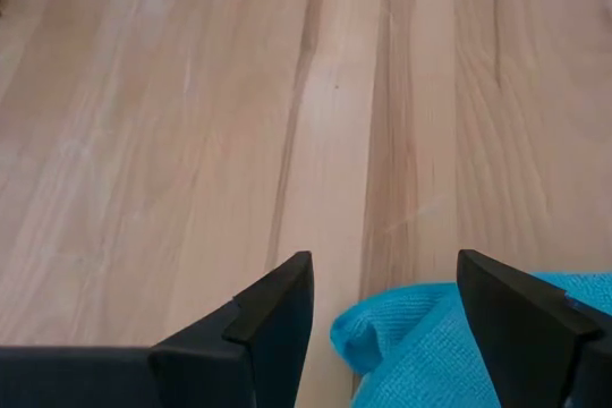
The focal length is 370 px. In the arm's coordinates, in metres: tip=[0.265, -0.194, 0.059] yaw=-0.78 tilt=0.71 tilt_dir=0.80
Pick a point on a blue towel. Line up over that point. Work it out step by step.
Blue towel: pixel (404, 340)
Spot straight below the gripper: (372, 300)
Offset right in the image ≈ 0.014 m
Offset up in the image ≈ -0.018 m
Image right, in the arm's axes = (cos(yaw), sin(yaw)) = (cos(-0.78), sin(-0.78)) = (0.711, -0.703)
Image up, in the arm's axes = (-sin(yaw), cos(yaw)) = (0.703, 0.711)
Move = offset right * image right + offset up * image up = 0.014 * (0.711, -0.703) + (-0.018) * (0.703, 0.711) = (-0.003, -0.023) m
Goal = tip + move = (0.265, -0.194) + (-0.003, -0.023) = (0.262, -0.217) m
Length of the move = sqrt((-0.003)^2 + (-0.023)^2) = 0.023 m
Already lined up (within 0.02 m)? 0.023 >= 0.02, so no
